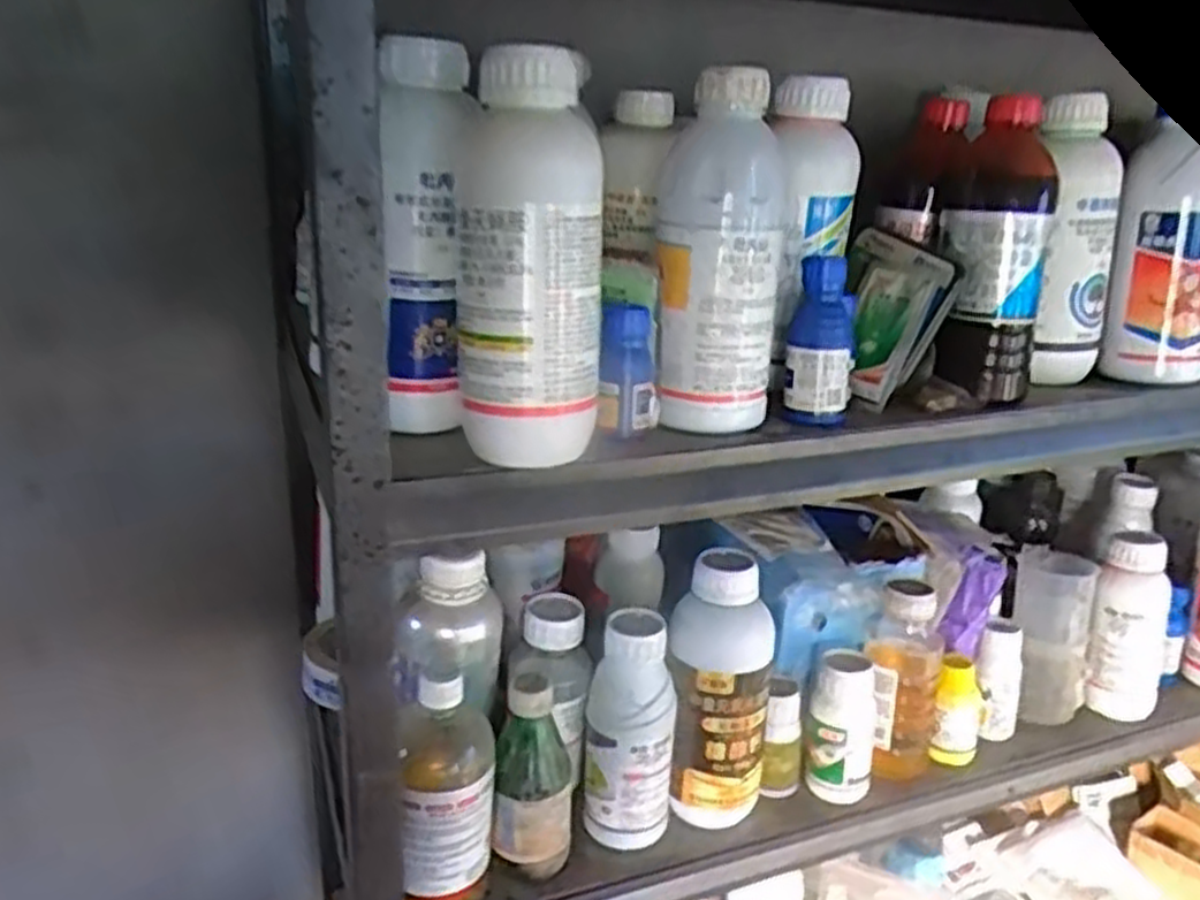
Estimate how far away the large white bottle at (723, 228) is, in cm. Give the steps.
Endpoints: (720, 65), (720, 435)
Physical span ≈ 25.1 cm
Span in pixels = 435 - 65 = 370 px
Focal length ≈ 920 px
Depth = focal length · physical span / span in pixels = 920 · 25.1 / 370 = 62.4 cm
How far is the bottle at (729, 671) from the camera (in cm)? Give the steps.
Endpoints: (720, 546), (720, 830)
Physical span ≈ 23.6 cm
Span in pixels = 830 - 546 = 284 px
Depth = focal length · physical span / span in pixels = 920 · 23.6 / 284 = 76.5 cm
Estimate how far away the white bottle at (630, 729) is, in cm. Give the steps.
Endpoints: (635, 607), (625, 852)
Physical span ≈ 20.0 cm
Span in pixels = √((635 - 625)² + (852 - 607)²) = 245 px
Depth = focal length · physical span / span in pixels = 920 · 20.0 / 245 = 75.1 cm
